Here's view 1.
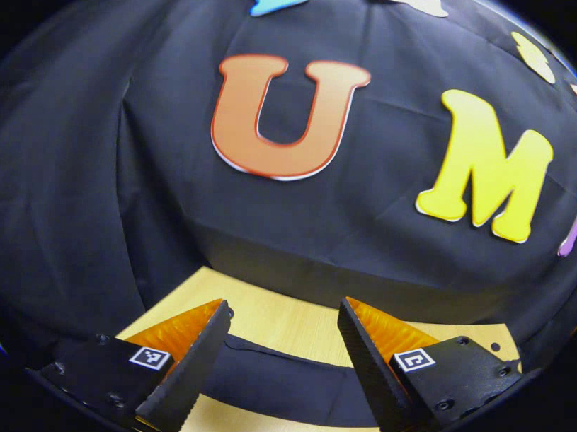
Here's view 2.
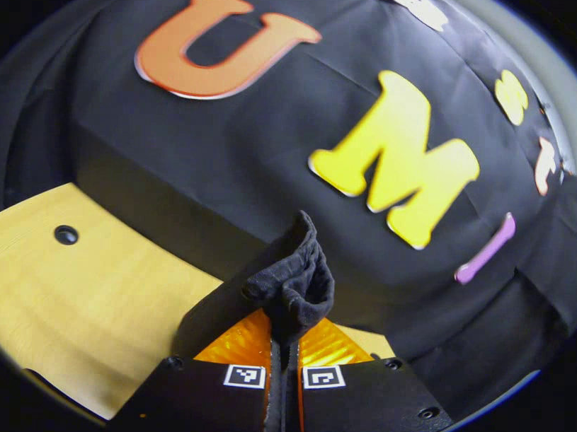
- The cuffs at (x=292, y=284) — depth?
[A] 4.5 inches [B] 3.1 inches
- [A] 4.5 inches
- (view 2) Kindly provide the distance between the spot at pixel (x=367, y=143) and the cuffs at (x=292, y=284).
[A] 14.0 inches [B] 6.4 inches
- [A] 14.0 inches
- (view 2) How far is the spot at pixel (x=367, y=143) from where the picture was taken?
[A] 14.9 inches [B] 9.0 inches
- [A] 14.9 inches
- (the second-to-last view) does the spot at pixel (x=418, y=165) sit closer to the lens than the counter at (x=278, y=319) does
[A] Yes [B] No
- [A] Yes
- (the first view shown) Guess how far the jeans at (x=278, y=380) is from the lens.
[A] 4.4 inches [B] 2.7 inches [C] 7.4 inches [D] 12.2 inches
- [D] 12.2 inches
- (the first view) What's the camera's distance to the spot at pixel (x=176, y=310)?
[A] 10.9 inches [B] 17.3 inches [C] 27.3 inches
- [B] 17.3 inches
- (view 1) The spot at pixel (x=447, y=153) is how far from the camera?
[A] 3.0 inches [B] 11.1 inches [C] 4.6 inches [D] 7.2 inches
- [B] 11.1 inches
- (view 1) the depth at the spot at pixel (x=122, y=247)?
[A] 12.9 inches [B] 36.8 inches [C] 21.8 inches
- [C] 21.8 inches
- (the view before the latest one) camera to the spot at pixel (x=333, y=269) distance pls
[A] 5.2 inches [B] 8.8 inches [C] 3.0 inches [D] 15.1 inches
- [D] 15.1 inches
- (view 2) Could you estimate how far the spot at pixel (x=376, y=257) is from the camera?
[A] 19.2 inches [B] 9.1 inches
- [A] 19.2 inches
